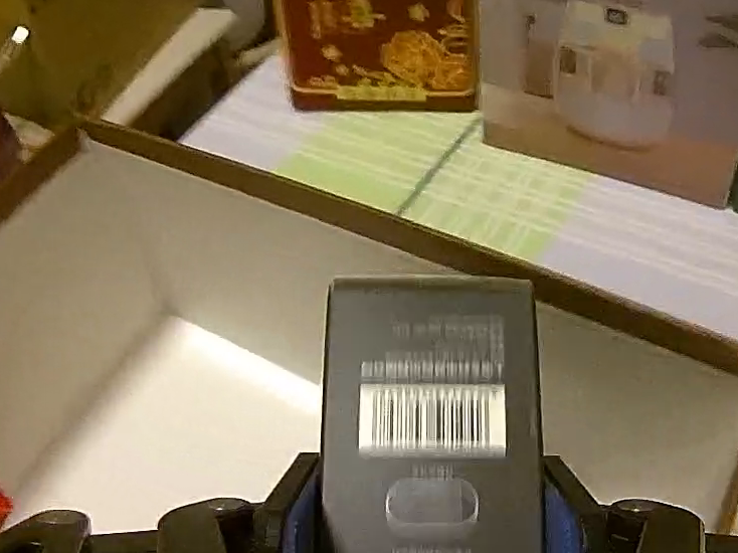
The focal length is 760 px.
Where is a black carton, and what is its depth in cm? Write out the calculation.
Position in the image: (433, 428)
Opposite edges: (322, 479), (541, 479)
Apparent size = 541 - 322 = 219 px
Actual size ~ 3.6 cm
Depth = focal length * actual size / apparent size = 760 * 3.6 / 219 = 12.5 cm
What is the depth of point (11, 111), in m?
0.912
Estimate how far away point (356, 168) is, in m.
0.396
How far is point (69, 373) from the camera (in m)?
0.288
